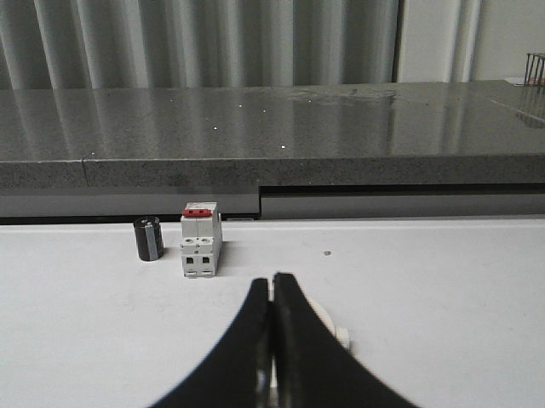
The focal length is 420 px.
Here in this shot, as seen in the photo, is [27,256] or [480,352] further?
[27,256]

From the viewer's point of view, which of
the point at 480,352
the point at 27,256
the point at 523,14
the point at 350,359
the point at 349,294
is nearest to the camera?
the point at 350,359

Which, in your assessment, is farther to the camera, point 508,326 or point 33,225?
point 33,225

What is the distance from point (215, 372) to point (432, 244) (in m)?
0.488

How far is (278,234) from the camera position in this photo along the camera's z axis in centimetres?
54.4

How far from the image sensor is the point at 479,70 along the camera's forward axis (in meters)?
1.013

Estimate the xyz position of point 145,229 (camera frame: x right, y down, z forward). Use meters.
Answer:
(-0.141, 0.041, 0.478)

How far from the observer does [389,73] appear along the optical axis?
1.025 meters

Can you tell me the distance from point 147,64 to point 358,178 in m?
0.702

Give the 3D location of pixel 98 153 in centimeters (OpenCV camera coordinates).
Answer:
(-23.1, -5.5, 56.9)

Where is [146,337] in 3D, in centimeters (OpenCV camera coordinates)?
(-11.1, 12.9, 38.0)

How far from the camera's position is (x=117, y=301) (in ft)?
1.409

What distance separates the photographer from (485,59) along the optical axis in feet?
3.290

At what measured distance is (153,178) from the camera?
55.0 centimetres

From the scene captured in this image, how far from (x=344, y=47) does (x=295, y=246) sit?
653 mm

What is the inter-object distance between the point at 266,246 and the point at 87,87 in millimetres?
810

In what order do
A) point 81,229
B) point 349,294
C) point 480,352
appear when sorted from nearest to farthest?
1. point 480,352
2. point 349,294
3. point 81,229

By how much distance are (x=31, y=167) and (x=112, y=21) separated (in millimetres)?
612

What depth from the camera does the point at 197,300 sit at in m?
0.426

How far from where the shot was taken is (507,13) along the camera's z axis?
96.1 centimetres

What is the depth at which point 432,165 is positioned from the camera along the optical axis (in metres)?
0.529

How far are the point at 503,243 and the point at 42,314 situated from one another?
0.516 meters

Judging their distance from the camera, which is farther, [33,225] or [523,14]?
[523,14]
